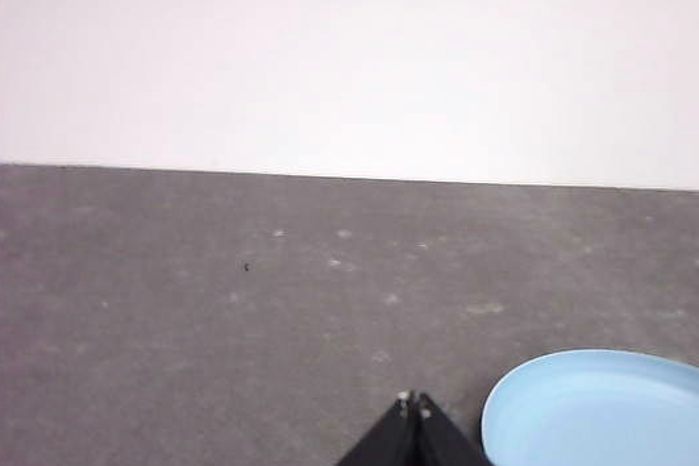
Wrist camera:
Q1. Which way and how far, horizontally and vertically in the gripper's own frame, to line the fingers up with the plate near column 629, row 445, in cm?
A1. 12.5 to the right; 13.3 down

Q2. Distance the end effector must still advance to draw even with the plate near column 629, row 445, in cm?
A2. 18.0

